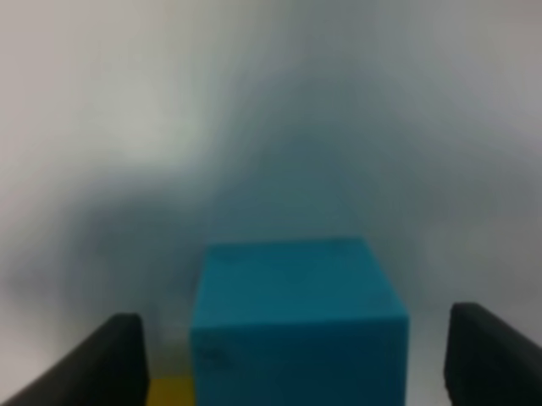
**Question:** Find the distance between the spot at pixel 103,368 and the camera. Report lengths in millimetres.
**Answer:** Roughly 99mm.

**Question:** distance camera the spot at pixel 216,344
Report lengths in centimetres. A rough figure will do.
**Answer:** Roughly 10cm.

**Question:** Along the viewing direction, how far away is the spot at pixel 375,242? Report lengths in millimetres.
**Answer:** Roughly 131mm.

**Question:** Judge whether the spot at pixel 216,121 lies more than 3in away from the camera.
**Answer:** Yes.

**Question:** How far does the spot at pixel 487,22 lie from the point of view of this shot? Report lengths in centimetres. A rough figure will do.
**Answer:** Roughly 11cm.

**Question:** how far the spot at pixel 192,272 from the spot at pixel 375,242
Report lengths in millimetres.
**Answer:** Roughly 48mm.

